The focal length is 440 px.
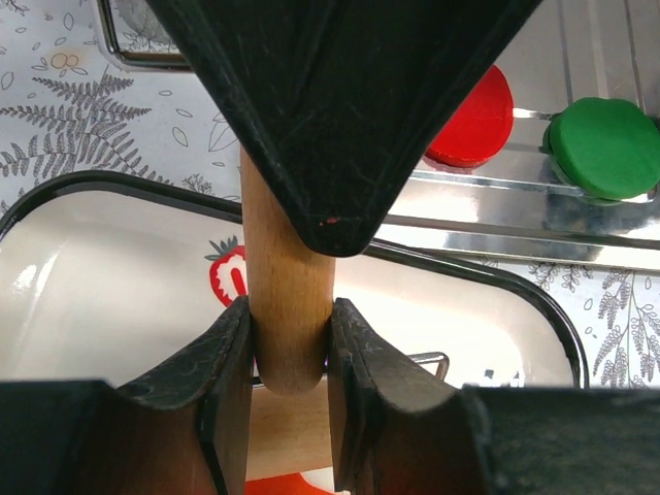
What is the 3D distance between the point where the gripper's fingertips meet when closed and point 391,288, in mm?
74

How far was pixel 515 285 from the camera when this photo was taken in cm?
20.9

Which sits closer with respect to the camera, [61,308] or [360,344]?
[360,344]

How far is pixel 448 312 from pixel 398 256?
0.038 m

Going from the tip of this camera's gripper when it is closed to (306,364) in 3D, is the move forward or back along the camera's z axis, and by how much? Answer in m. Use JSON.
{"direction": "back", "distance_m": 0.024}

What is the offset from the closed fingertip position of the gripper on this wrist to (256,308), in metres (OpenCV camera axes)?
(-0.008, -0.004, -0.032)

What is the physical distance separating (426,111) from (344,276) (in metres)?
0.140

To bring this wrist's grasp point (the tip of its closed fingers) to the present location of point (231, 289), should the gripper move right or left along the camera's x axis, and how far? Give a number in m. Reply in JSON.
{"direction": "left", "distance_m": 0.034}

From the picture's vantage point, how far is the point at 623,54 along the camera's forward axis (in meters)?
0.275

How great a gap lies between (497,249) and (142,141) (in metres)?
0.184

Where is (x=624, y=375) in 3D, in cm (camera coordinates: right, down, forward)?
(14.3, 6.3, 22.2)

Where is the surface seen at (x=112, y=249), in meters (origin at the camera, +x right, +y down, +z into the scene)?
(-0.100, 0.001, 0.197)

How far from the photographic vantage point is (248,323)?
0.113 metres

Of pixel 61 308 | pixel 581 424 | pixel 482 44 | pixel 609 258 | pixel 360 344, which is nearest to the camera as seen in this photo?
pixel 581 424

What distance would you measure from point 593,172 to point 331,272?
19.4 centimetres

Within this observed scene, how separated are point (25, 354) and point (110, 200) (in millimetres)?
75

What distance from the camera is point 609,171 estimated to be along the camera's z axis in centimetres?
24.4

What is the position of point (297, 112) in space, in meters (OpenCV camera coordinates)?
(-0.005, -0.022, 0.073)

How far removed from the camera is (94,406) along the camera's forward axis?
0.033 meters

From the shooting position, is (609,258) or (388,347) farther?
(609,258)

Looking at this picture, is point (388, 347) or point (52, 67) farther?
point (52, 67)

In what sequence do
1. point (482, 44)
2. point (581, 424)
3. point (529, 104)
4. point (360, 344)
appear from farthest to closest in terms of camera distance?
1. point (529, 104)
2. point (360, 344)
3. point (482, 44)
4. point (581, 424)

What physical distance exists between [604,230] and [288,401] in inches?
7.65

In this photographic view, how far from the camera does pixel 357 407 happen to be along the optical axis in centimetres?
7.0

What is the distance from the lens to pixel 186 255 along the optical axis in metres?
0.201

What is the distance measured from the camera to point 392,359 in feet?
0.300

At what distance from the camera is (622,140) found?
9.87 inches
